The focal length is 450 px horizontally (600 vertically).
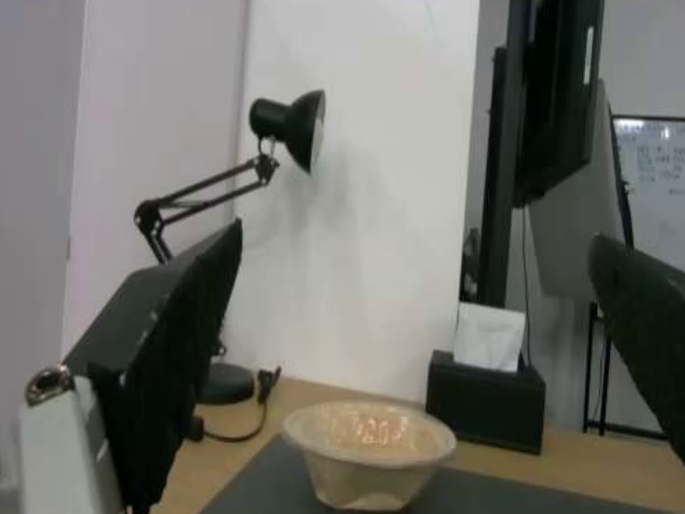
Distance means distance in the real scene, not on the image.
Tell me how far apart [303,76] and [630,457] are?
86.9cm

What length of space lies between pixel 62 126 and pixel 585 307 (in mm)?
2839

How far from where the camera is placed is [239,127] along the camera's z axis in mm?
1046

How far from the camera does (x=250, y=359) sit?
1042mm

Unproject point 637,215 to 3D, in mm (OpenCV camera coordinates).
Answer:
(1747, -185, 2536)

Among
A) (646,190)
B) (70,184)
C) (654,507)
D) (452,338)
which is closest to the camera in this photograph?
(654,507)

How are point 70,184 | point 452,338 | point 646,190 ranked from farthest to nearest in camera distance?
point 646,190 → point 70,184 → point 452,338

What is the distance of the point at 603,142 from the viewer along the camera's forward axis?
162.7cm

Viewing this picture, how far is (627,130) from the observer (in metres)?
2.532

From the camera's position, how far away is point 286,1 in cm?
103.2

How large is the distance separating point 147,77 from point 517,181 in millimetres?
920

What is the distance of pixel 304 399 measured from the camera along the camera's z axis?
88.6 centimetres

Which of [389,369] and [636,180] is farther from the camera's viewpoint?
[636,180]

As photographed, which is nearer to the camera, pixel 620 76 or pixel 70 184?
pixel 70 184

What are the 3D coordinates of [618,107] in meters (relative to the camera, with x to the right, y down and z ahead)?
(1.733, -0.703, 2.689)

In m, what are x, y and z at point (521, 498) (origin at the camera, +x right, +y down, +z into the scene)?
(0.240, 0.243, 0.589)

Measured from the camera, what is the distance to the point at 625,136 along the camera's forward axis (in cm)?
253.5

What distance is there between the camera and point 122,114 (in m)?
1.090

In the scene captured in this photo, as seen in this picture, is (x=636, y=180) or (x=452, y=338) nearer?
(x=452, y=338)

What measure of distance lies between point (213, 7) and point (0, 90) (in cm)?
43.0

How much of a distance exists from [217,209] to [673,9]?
3.026 metres

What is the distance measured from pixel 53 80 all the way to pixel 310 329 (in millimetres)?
705

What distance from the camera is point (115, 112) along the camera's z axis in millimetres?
1095
